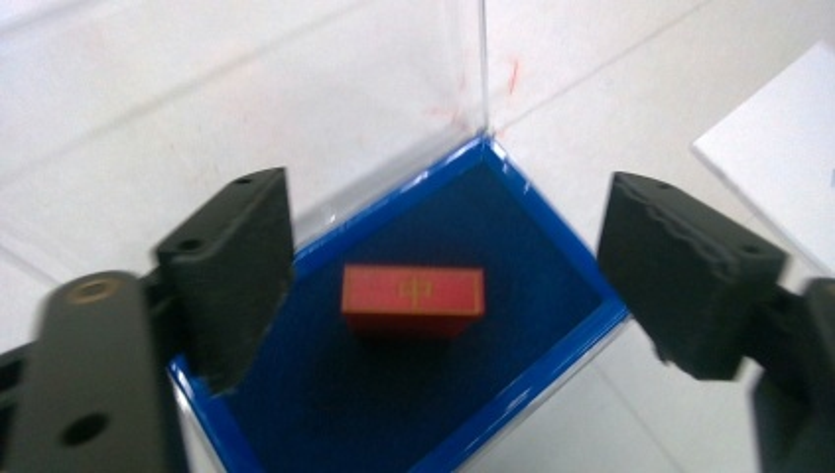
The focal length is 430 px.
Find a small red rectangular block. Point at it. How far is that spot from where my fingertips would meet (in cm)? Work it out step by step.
Where the fingertips would meet: at (436, 218), depth ≈ 10.8 cm
Small red rectangular block: at (414, 298), depth ≈ 10.1 cm
Ahead = object depth − fingertip depth = 10.1 − 10.8 = -0.7 cm
Right of the fingertips ≈ -0.5 cm
Down from the fingertips ≈ 1.9 cm
Straight-line distance = √(ahead² + right² + down²) = √((-0.7)² + (-0.5)² + 1.9²) = 2.1 cm
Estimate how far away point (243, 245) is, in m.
0.08
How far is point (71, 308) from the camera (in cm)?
6.4
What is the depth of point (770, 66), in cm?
20.6
